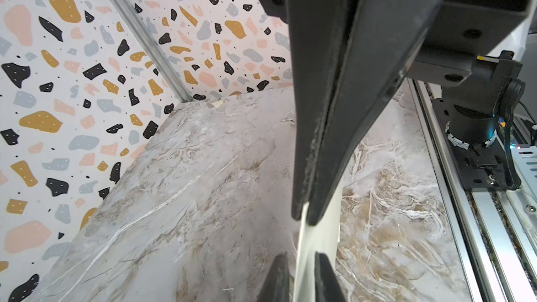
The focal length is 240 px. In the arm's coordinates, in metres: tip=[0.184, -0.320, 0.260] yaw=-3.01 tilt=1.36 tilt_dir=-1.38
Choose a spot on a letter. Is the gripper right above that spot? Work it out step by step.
Letter: pixel (318, 238)
Where the gripper would land: (299, 272)
Error right in the picture ≈ 0.009 m
Error up in the picture ≈ 0.011 m
Picture right, in the arm's axes = (cos(yaw), sin(yaw)) = (cos(-3.01), sin(-3.01)) = (-0.991, -0.131)
Picture up, in the arm's axes = (-sin(yaw), cos(yaw)) = (0.131, -0.991)
Move = error right × picture right + error up × picture up = 0.009 × (-0.991, -0.131) + 0.011 × (0.131, -0.991) = (-0.007, -0.012) m
Target = tip + move = (0.184, -0.320) + (-0.007, -0.012) = (0.177, -0.332) m
Distance to move = √((-0.007)² + (-0.012)²) = 0.014 m
Lined up (within 0.02 m)? 0.014 < 0.02, so yes
